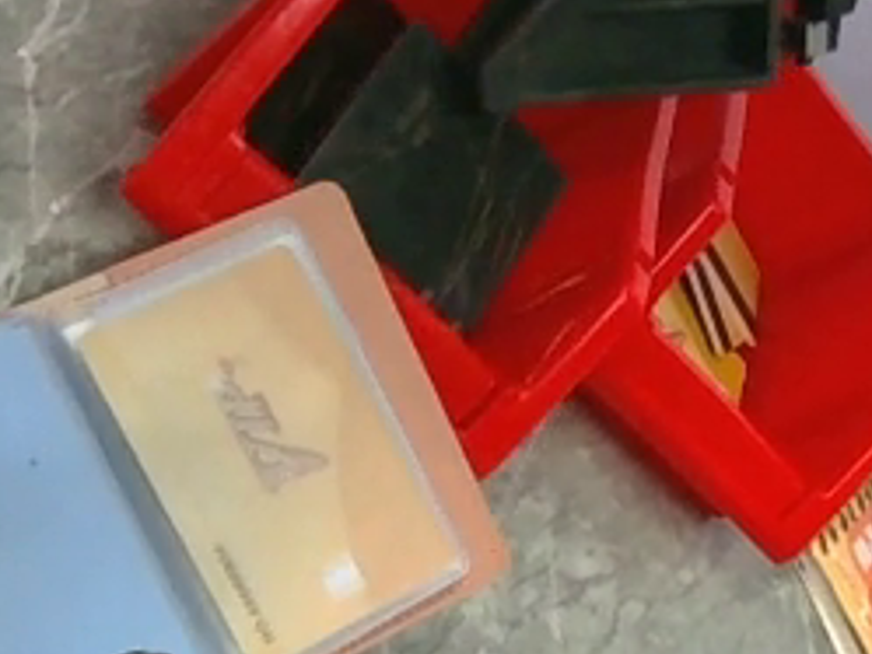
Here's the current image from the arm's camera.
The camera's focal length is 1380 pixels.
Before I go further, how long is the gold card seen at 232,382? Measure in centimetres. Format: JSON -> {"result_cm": 8.8}
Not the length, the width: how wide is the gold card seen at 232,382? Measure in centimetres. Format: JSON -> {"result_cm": 5.6}
